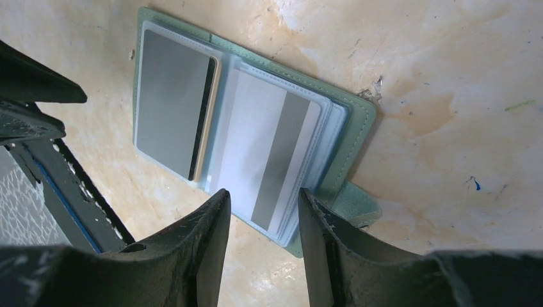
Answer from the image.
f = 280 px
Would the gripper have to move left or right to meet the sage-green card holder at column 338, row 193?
Right.
